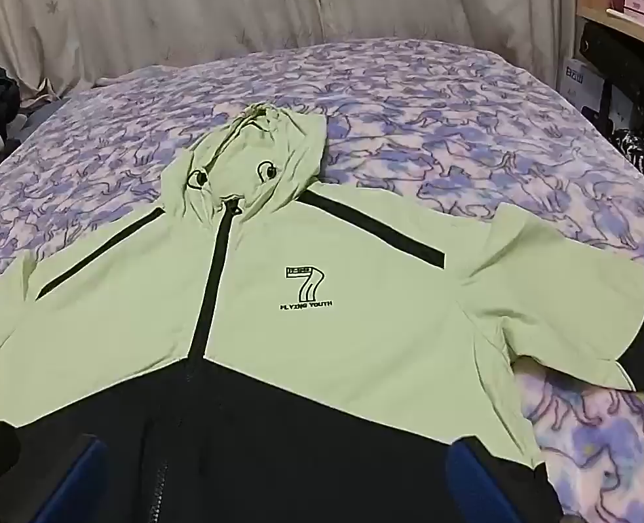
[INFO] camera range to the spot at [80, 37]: 1139 millimeters
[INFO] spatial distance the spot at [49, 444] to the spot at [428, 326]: 354 millimeters
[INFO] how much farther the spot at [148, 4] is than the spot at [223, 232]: 660 millimeters
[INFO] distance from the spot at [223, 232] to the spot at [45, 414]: 291 millimeters
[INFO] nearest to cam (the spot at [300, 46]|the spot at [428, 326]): The spot at [428, 326]
